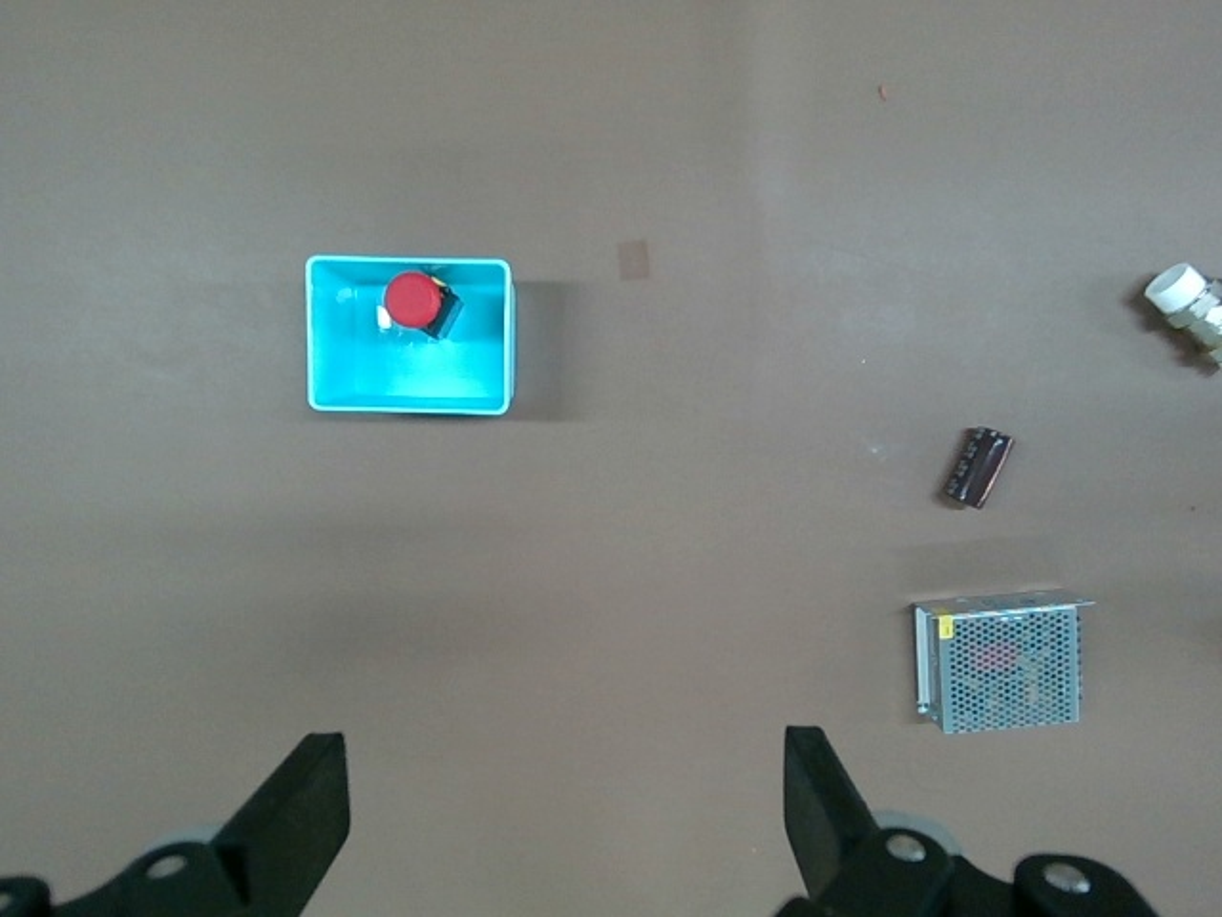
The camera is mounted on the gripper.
With the camera at the origin and axes x right, y down, z forward, what are the coordinates of the dark small cylinder in cm?
(28.1, 0.0, 57.7)
